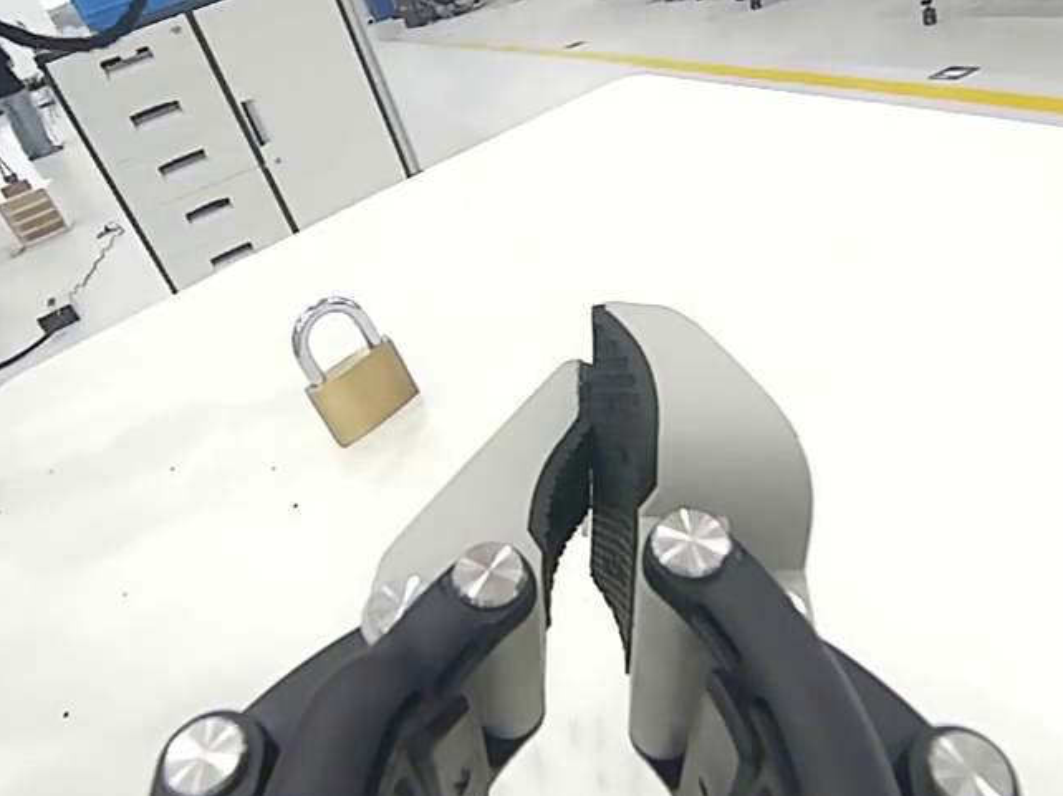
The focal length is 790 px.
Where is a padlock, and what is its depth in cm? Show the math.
Position in the image: (375, 379)
Endpoints: (308, 389), (390, 339)
Apparent size = sqrt((390 - 308)^2 + (389 - 339)^2) = 96 px
True size ≈ 4.3 cm
Distance = focal length * true size / apparent size = 790 * 4.3 / 96 = 35.4 cm
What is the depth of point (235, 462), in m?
0.379
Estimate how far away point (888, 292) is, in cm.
31.6
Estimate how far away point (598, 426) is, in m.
0.117
